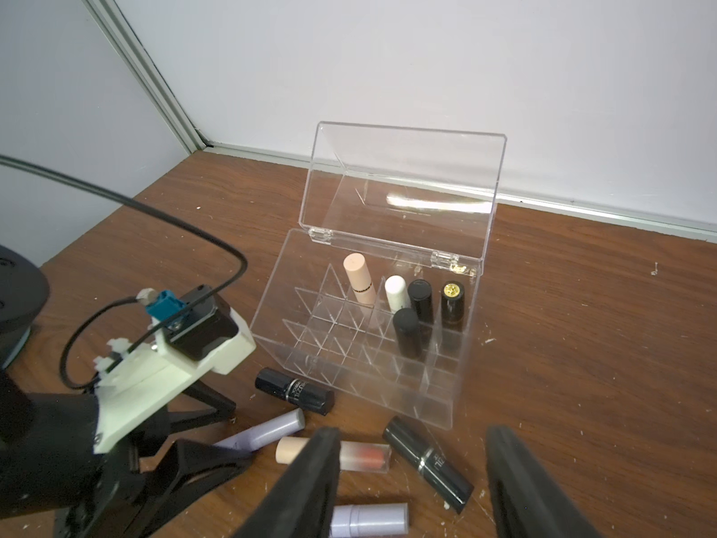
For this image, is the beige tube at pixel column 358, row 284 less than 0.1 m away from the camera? No
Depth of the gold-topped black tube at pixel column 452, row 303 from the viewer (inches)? Approx. 9.6 in
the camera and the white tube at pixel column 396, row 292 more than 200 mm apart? Yes
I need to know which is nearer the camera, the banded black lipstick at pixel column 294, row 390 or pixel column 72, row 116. The banded black lipstick at pixel column 294, row 390
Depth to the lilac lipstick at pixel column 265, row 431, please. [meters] Approx. 0.277 m
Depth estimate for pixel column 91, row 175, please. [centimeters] Approx. 59.2 cm
